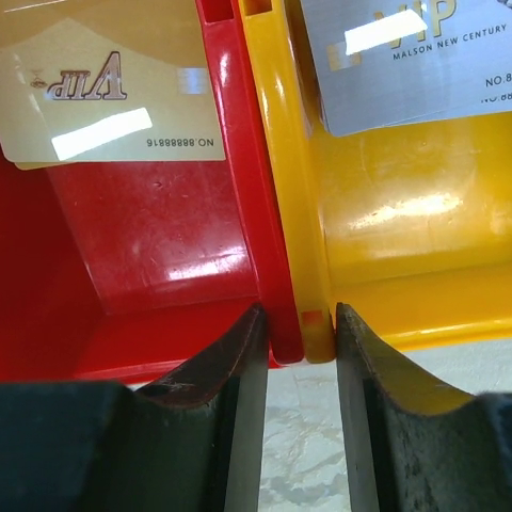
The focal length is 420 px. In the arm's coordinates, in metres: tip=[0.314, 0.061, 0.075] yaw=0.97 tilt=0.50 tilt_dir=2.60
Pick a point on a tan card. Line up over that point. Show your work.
Tan card: at (91, 80)
Spot straight below the gripper: (303, 312)
Offset right in the image ~ -0.073 m
Offset up in the image ~ 0.078 m
Image right, in the arm's axes = (cos(yaw), sin(yaw)) = (cos(0.97), sin(0.97)) = (0.565, 0.825)
Image up, in the arm's axes = (-sin(yaw), cos(yaw)) = (-0.825, 0.565)
Move = offset right * image right + offset up * image up = -0.073 * (0.565, 0.825) + 0.078 * (-0.825, 0.565) = (-0.106, -0.016) m
New position = tip + move = (0.314, 0.061) + (-0.106, -0.016) = (0.208, 0.045) m
Length of the move = sqrt((-0.106)**2 + (-0.016)**2) = 0.107 m
Lined up before moving (within 0.02 m)? 0.107 >= 0.02, so no
